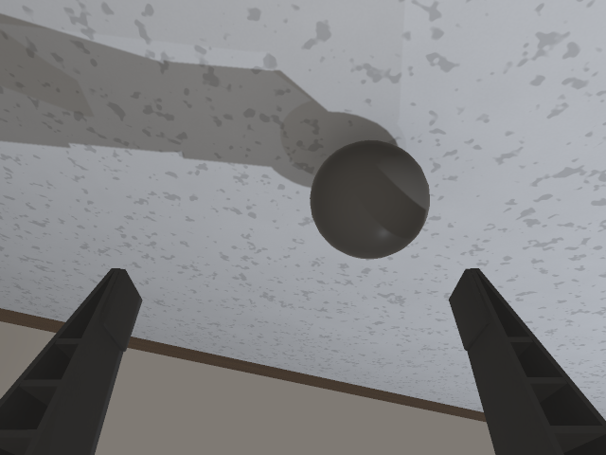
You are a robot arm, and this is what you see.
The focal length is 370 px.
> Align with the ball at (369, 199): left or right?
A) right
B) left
A)
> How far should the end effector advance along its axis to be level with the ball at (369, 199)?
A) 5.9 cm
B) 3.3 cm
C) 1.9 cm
C)
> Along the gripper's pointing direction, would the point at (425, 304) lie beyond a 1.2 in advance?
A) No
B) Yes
B)
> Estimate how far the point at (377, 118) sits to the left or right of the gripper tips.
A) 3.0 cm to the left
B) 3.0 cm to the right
B)
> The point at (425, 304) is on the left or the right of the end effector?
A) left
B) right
B)
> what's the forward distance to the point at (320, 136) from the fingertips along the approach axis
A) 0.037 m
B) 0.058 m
B)
